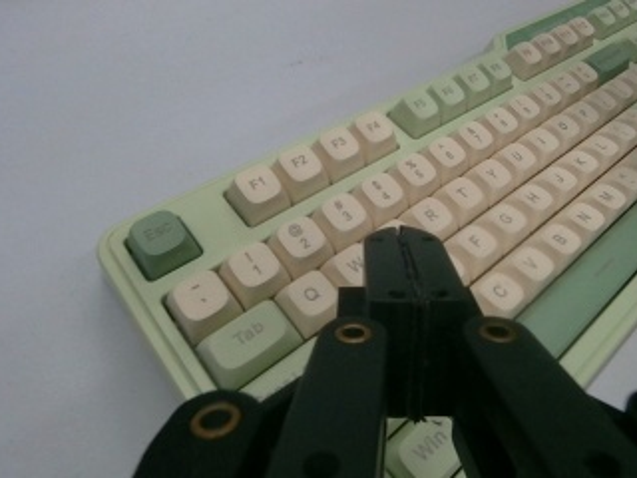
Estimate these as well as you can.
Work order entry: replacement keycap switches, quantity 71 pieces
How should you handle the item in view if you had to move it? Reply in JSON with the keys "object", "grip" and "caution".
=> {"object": "keyboard", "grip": "hold it by the edges of its case", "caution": "avoid pressing or prying up the keycaps"}
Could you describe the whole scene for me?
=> A keyboard with a light green case and a mix of cream and green keycaps lies at an angle on a plain, pale surface. My black gripper reaches in from the bottom and hides some of the keys. The far end of the keyboard runs out of view on the right.
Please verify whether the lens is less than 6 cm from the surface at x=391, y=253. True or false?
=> false
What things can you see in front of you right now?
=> I can see a green and cream keyboard on a pale surface, with my own black gripper in front of it.
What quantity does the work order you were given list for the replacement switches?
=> The work order lists 71 pieces.
